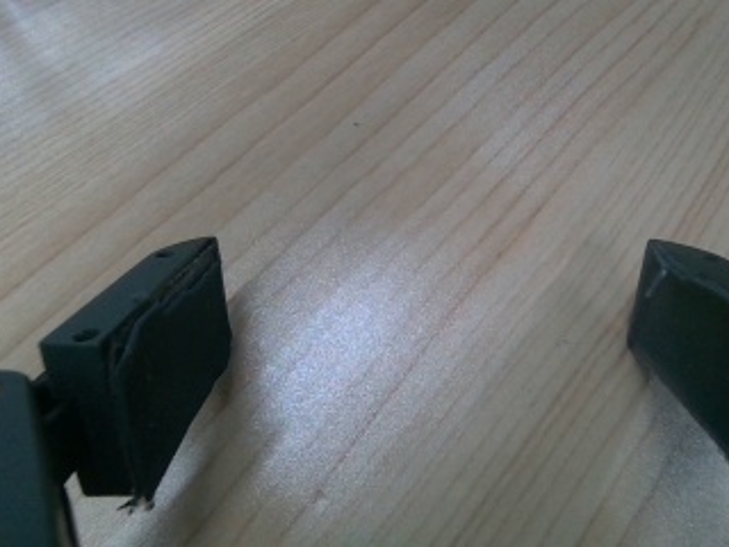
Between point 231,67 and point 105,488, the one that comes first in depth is point 105,488.
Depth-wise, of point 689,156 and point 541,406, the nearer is point 541,406.
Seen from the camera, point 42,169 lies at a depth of 12 centimetres.
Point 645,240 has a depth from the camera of 11 centimetres.
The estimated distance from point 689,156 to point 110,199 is 14 centimetres.
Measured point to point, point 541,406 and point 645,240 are 5 centimetres apart.
